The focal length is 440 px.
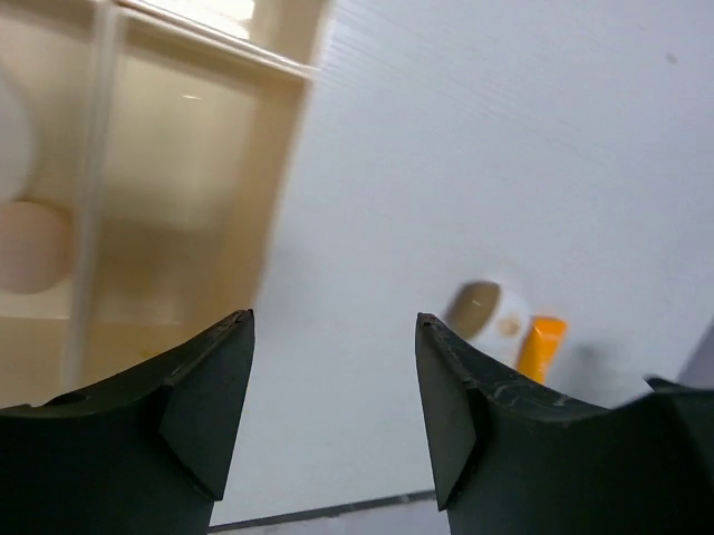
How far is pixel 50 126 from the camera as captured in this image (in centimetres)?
20.1

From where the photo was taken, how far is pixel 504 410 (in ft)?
0.219

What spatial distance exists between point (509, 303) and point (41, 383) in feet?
1.067

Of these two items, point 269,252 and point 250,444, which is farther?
point 250,444

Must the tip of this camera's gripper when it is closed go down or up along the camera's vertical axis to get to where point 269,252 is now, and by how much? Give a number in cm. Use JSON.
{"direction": "up", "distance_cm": 2.9}

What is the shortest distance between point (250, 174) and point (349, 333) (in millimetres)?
147

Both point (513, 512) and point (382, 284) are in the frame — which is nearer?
point (513, 512)

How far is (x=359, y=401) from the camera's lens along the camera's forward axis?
14.86 inches

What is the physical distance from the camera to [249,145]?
24.5 centimetres

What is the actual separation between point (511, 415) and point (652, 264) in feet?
1.730

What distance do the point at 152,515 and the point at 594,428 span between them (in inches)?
2.92

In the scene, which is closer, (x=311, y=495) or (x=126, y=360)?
(x=126, y=360)

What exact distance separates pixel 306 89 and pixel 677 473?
19.2cm

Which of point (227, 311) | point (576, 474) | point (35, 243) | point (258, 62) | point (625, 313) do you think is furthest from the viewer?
point (625, 313)

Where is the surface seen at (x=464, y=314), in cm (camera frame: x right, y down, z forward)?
(9.9, 3.7, 37.5)

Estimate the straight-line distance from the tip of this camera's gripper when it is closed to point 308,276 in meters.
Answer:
0.154

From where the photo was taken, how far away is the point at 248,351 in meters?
0.141

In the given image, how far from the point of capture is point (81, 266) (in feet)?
0.769

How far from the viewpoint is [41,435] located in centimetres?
4.8

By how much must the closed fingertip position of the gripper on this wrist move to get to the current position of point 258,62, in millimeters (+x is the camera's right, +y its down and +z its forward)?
(-32, -103, 31)

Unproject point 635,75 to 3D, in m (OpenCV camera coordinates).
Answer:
(0.232, -0.159, 0.350)

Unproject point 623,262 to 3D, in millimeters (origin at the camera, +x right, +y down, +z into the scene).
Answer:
(290, -10, 458)

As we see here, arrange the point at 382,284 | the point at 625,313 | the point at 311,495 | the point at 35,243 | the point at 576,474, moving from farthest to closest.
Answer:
the point at 625,313
the point at 311,495
the point at 382,284
the point at 35,243
the point at 576,474

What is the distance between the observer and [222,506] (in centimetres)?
36.2

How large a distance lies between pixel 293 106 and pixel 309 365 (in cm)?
19.7

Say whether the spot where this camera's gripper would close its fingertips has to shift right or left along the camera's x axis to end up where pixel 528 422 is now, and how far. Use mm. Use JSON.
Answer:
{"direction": "right", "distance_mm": 28}

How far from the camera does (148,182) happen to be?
0.759ft
